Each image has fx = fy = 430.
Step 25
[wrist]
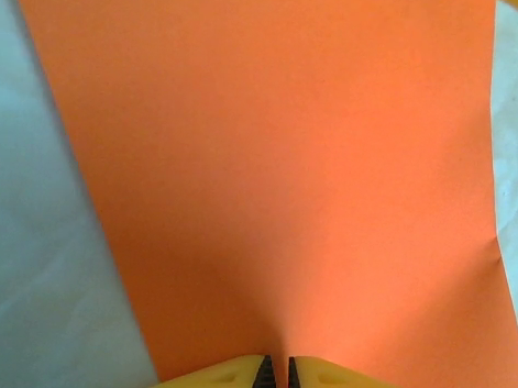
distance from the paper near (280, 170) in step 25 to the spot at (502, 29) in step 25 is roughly 7 centimeters
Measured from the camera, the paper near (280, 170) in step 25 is 8 centimeters away.
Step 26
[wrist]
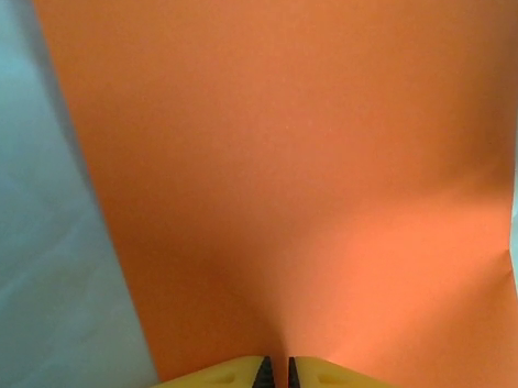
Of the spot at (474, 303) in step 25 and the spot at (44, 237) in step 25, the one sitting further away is the spot at (474, 303) in step 25.
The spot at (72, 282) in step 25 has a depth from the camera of 7 centimeters.
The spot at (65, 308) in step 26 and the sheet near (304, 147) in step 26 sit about 5 centimeters from each other.
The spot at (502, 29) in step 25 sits 11 centimeters from the camera.
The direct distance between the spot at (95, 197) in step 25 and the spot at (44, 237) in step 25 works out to 1 centimeter.
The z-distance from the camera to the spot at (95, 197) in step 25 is 7 centimeters.
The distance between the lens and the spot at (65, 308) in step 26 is 7 centimeters.
